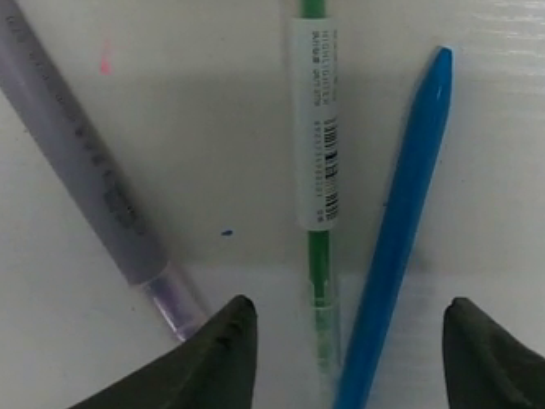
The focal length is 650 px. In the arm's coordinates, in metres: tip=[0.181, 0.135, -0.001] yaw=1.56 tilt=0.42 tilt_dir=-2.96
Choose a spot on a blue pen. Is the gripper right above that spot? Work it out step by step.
Blue pen: at (427, 116)
Where the gripper would land: (355, 274)
Error right in the image ≈ 0.017 m
Error up in the image ≈ 0.042 m
Image right, in the arm's axes = (cos(yaw), sin(yaw)) = (cos(1.56), sin(1.56)) = (0.011, 1.000)
Image up, in the arm's axes = (-sin(yaw), cos(yaw)) = (-1.000, 0.011)
Move = error right × image right + error up × image up = 0.017 × (0.011, 1.000) + 0.042 × (-1.000, 0.011) = (-0.042, 0.017) m
Target = tip + move = (0.181, 0.135) + (-0.042, 0.017) = (0.139, 0.152) m
Length of the move = √((-0.042)² + 0.017²) = 0.045 m
Lined up (within 0.02 m)? 0.045 ≥ 0.02, so no
